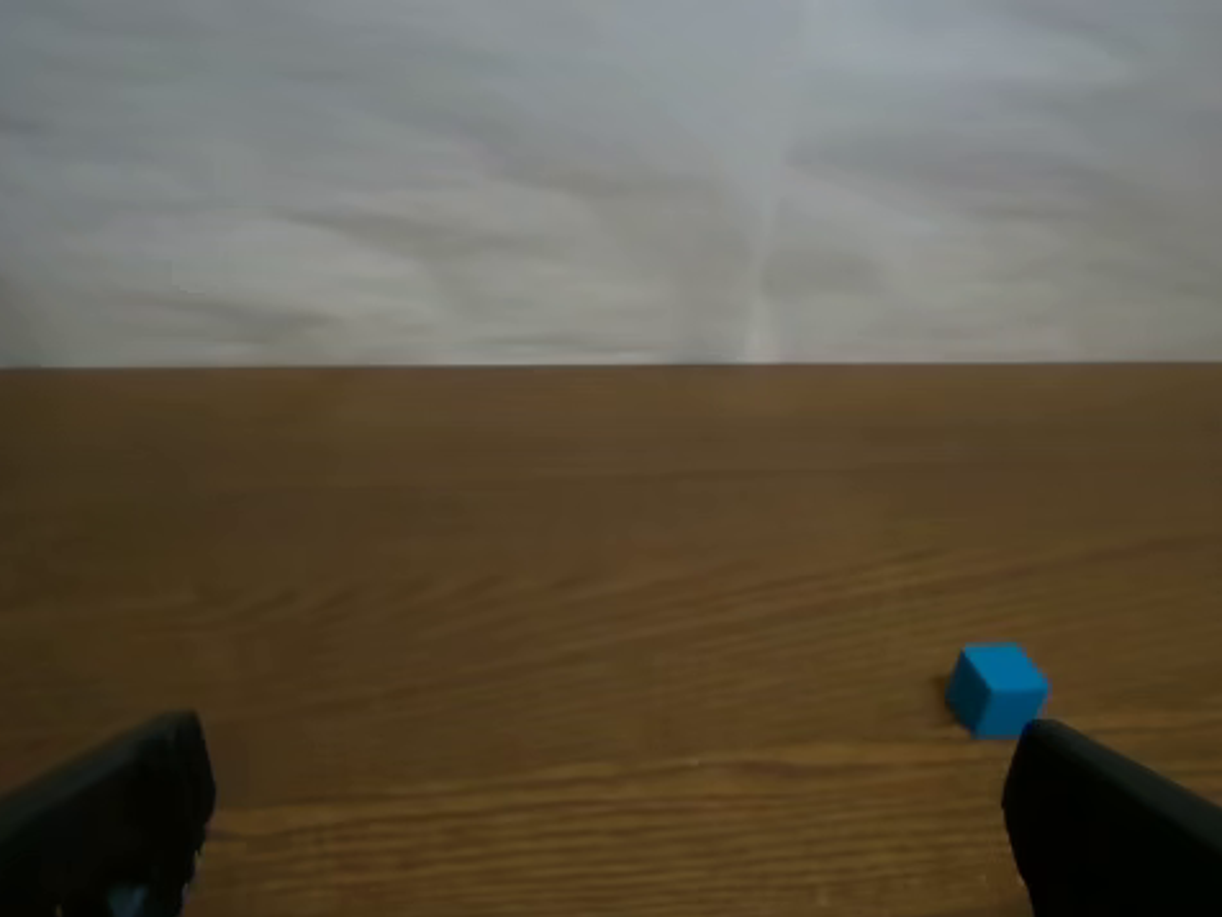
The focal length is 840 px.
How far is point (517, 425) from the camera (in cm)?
55.5
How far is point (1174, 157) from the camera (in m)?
0.65
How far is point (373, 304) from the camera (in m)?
0.60
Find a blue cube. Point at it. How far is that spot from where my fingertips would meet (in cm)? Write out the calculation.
Where the fingertips would meet: pixel (600, 772), depth ≈ 9.6 cm
Blue cube: pixel (994, 689), depth ≈ 33.1 cm
Forward = object depth − fingertip depth = 33.1 − 9.6 = 23.5 cm
Right of the fingertips ≈ 15.8 cm
Down from the fingertips ≈ 5.4 cm
Straight-line distance = √(forward² + right² + down²) = √(23.5² + 15.8² + 5.4²) = 28.8 cm
